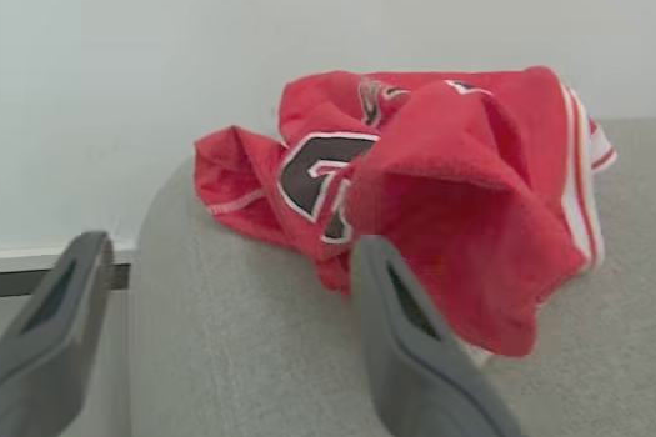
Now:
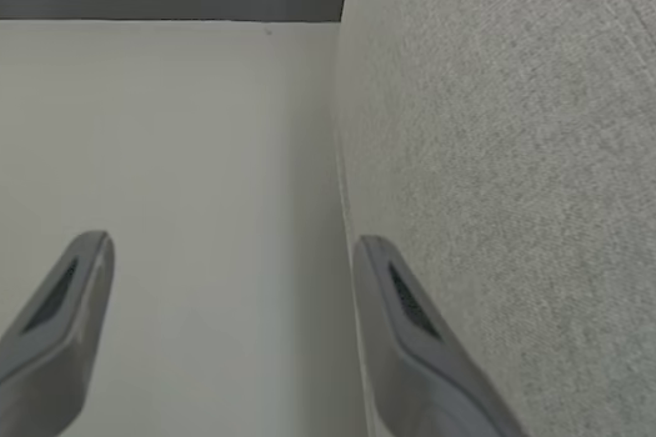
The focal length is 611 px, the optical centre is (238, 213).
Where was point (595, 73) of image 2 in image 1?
[199, 376]
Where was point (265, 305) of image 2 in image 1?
out of view
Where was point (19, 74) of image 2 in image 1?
out of view
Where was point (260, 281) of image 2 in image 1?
out of view
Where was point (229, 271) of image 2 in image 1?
out of view
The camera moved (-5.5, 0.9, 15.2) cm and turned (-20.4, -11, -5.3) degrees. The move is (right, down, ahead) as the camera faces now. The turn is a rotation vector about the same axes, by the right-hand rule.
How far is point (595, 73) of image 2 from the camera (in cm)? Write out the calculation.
In image 1: (199, 376)
Lens distortion: small
Without the rotation = (199, 376) rotated by (20.4, 11, 5.3) degrees = (313, 156)
Disparity in x = 313 - 595 = -282 px
Pixels from centre = 313 - 238 = 75 px
Depth = (focal length * move right - pixels from centre * move ahead) / disparity = (611 * (-5.5) - 75 * 15.2) / (-282) = (-3360.5 - 1140) / (-282) = -4500.5 / (-282) = 16.0 cm
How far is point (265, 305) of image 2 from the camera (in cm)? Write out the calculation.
In image 1: out of view, so can't triangulate
Depth: about 46.6 cm
